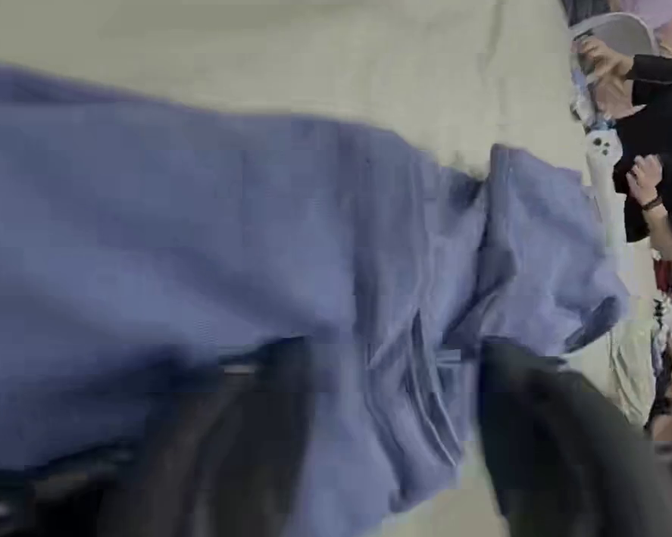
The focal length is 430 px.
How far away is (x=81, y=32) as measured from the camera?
0.299ft

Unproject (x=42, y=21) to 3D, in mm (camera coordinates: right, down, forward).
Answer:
(-79, -56, 82)

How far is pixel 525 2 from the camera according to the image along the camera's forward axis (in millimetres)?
481

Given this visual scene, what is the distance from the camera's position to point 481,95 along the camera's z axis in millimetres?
286

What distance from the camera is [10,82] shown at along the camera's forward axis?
0.08 meters

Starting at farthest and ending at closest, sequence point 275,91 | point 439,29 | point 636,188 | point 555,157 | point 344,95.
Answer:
1. point 636,188
2. point 555,157
3. point 439,29
4. point 344,95
5. point 275,91

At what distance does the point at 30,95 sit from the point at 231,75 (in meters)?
0.07

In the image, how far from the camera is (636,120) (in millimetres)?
884

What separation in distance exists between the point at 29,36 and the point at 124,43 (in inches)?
1.11

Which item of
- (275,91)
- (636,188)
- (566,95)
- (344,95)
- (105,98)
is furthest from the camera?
(636,188)

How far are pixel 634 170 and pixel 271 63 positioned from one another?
0.89 metres

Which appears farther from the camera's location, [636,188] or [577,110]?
[636,188]

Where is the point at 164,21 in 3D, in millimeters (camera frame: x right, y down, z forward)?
(-55, -71, 110)

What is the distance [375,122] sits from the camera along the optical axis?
184 millimetres

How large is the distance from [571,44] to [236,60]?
3.080ft

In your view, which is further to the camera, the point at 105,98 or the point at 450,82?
the point at 450,82

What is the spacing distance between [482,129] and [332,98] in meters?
0.15

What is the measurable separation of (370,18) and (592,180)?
58.4 cm

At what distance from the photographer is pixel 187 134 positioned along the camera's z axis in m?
0.11

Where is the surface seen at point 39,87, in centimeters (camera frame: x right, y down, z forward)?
(-7.3, -3.7, 8.2)

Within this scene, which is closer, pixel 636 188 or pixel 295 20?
pixel 295 20

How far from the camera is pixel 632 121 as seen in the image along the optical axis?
89.4 cm

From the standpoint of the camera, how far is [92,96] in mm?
94
